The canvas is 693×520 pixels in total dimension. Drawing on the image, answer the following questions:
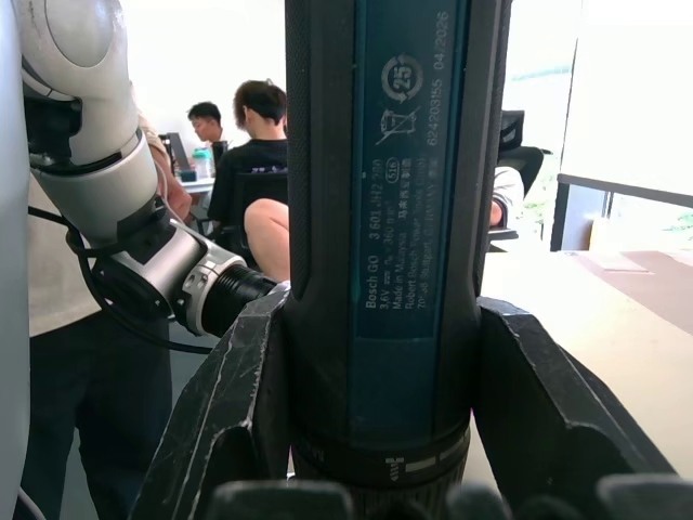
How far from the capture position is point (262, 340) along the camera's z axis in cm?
6.9

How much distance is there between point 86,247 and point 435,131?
30.7 cm

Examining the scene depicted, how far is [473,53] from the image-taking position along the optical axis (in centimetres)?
6.0

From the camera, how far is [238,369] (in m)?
0.064

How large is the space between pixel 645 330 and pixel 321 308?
491 millimetres

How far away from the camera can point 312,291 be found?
0.231ft

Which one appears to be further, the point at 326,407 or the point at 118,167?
the point at 118,167

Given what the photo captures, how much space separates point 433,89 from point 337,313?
0.037m

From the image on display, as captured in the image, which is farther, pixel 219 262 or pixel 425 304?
pixel 219 262

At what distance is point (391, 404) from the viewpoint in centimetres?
7.4

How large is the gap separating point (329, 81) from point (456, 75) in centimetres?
1.8

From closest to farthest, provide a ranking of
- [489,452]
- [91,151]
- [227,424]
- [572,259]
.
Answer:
[227,424] → [489,452] → [91,151] → [572,259]

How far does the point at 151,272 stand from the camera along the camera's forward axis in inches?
11.30

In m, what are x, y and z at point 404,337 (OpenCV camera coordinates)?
(0.009, 0.013, 0.070)

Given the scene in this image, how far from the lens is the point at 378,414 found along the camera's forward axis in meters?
0.074

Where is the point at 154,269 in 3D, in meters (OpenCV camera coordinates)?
(-0.133, 0.009, 0.288)

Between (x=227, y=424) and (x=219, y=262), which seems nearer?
(x=227, y=424)

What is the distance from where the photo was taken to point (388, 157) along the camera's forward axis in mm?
62

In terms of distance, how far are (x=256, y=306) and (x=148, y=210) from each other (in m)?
0.249

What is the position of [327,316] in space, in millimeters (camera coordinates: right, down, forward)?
(-3, 10, 70)

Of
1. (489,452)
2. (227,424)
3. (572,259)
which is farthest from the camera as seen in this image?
(572,259)

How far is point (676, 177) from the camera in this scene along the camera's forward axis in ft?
3.267
